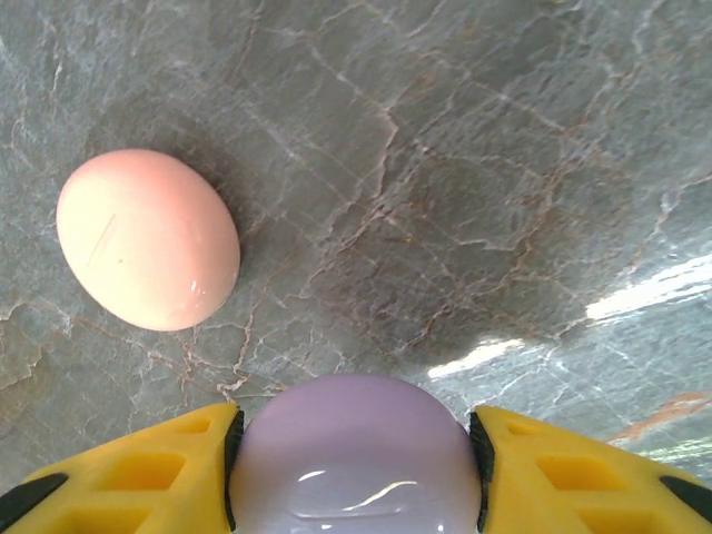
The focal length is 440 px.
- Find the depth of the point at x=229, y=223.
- approx. 11.1 centimetres
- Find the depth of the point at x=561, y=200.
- approx. 9.1 centimetres
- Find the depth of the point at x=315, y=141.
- approx. 10.2 centimetres
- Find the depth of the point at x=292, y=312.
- approx. 12.5 centimetres
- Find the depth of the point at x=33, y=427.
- approx. 19.9 centimetres
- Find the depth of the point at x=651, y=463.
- approx. 6.7 centimetres
